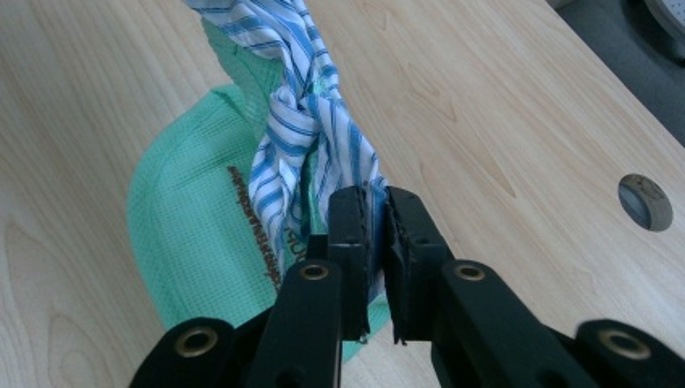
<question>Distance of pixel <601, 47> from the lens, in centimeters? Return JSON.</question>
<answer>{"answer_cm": 121.1}</answer>
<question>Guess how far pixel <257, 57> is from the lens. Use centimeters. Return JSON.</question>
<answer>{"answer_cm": 11.1}</answer>
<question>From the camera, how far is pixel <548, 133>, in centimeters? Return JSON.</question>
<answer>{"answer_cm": 28.7}</answer>
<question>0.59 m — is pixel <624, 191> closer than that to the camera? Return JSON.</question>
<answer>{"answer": true}</answer>
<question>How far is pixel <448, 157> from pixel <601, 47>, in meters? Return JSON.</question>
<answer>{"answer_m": 1.349}</answer>
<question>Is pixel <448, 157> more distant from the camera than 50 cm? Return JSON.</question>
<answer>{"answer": false}</answer>
